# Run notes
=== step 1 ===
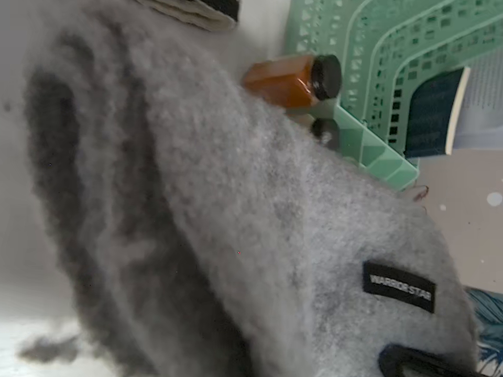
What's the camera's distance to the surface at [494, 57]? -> ~20.3 in.
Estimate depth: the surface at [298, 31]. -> ~17.9 in.
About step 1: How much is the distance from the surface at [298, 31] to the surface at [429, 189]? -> ~17.5 in.
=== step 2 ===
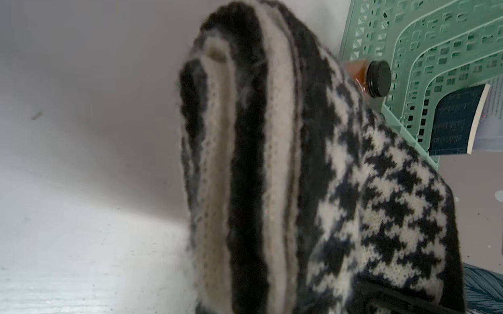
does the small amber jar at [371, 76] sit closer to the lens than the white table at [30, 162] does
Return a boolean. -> False
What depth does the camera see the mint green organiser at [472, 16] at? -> ~14.6 in.
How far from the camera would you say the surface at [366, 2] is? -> ~17.0 in.
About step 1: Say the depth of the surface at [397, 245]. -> ~8.9 in.
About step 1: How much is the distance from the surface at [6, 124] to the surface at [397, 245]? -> ~10.5 in.
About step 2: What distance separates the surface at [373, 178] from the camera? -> ~6.0 in.
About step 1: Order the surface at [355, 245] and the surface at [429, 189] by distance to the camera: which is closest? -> The surface at [355, 245].
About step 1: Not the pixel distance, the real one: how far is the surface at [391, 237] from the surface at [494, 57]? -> ~17.6 in.
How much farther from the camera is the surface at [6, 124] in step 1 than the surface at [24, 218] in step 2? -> 1.3 in.
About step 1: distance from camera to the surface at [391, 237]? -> ~8.8 in.
